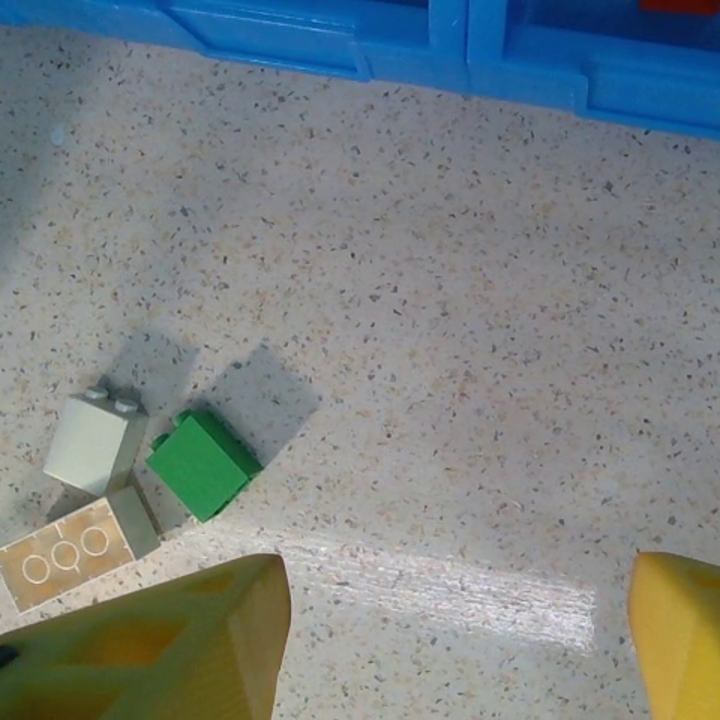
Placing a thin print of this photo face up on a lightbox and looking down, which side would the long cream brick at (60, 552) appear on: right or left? Left.
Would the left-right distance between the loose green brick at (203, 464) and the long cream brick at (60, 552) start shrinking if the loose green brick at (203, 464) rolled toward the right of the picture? No.
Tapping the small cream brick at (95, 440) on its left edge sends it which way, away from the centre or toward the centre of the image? Toward the centre.
